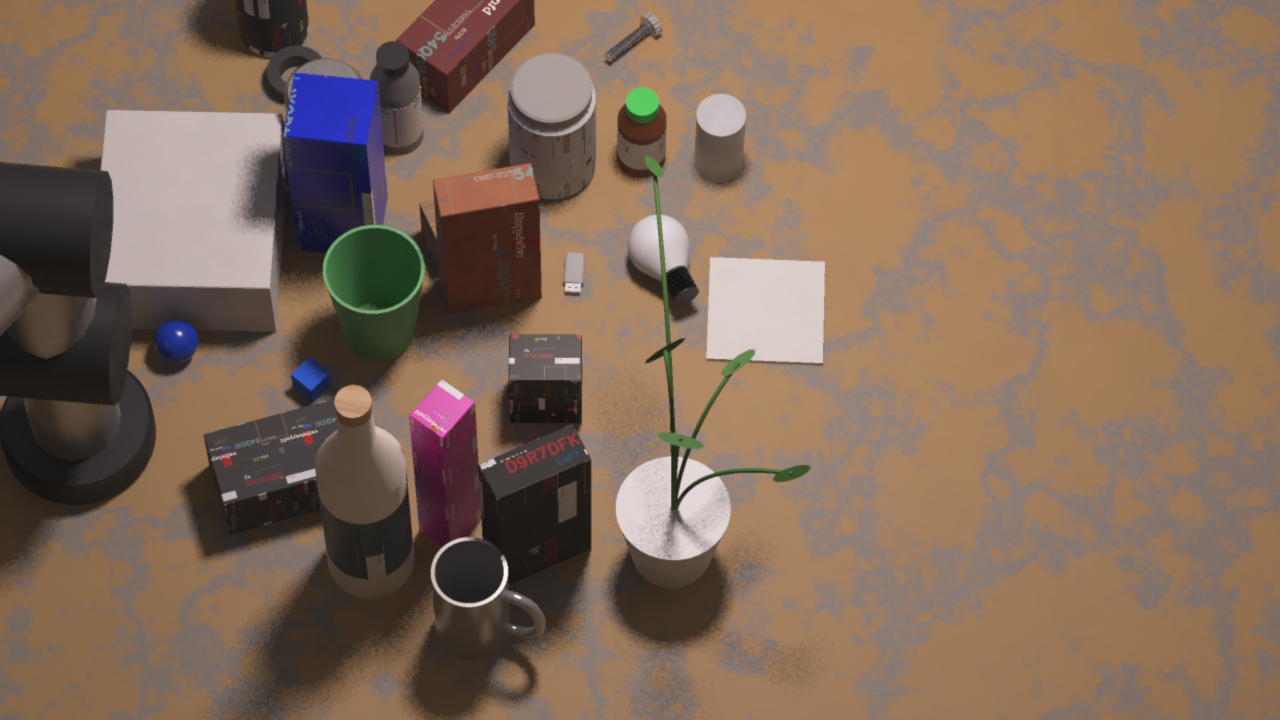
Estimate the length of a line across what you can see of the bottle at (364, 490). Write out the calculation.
Actual size: about 7.3 cm
Endpoints: (319, 495), (407, 487)
Size in pixels = sqrt((407 - 319)^2 + (495 - 487)^2) = 88 px
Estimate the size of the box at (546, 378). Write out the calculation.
Actual size: about 6.4 cm
Endpoints: (508, 378), (581, 378)
Size in pixels = 581 - 508 = 73 px
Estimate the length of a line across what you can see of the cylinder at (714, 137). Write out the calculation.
Actual size: about 4.5 cm
Endpoints: (695, 136), (744, 139)
Size in pixels = sqrt((744 - 695)^2 + (139 - 136)^2) = 49 px
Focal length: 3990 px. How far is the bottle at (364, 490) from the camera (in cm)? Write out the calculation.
Depth = focal length * actual size / size in pixels = 3990 * 7.3 / 88 = 331.0 cm
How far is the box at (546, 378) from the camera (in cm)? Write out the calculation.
Depth = focal length * actual size / size in pixels = 3990 * 6.4 / 73 = 349.8 cm
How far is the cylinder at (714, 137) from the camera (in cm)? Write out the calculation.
Depth = focal length * actual size / size in pixels = 3990 * 4.5 / 49 = 366.4 cm
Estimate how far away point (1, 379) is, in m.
3.368
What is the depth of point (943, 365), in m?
3.609
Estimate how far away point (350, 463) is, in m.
3.303
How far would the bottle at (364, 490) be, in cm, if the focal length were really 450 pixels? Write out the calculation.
Depth = focal length * actual size / size in pixels = 450 * 7.3 / 88 = 37.3 cm
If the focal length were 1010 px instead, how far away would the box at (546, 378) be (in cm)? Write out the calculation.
Depth = focal length * actual size / size in pixels = 1010 * 6.4 / 73 = 88.5 cm
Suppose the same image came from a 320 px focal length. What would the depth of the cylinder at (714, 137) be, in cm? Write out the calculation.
Depth = focal length * actual size / size in pixels = 320 * 4.5 / 49 = 29.4 cm
